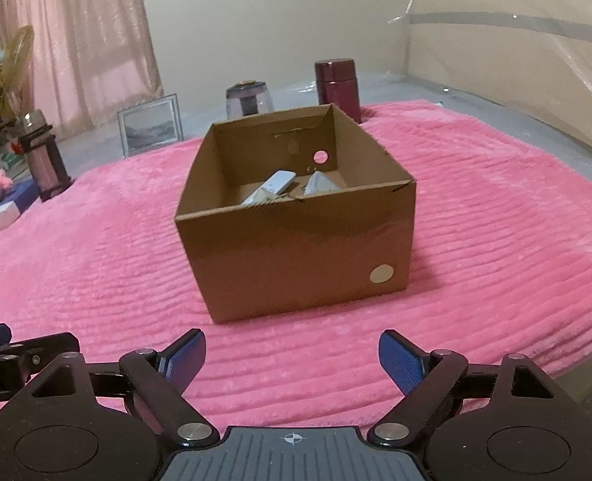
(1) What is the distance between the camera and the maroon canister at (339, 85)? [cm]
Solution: 80.1cm
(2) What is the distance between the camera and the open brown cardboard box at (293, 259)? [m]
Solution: 0.304m
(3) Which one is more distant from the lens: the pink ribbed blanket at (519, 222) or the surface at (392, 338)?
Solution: The pink ribbed blanket at (519, 222)
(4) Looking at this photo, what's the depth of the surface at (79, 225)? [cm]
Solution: 61.4cm
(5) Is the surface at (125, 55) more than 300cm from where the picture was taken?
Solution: Nope
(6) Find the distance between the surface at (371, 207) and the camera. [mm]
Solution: 284mm
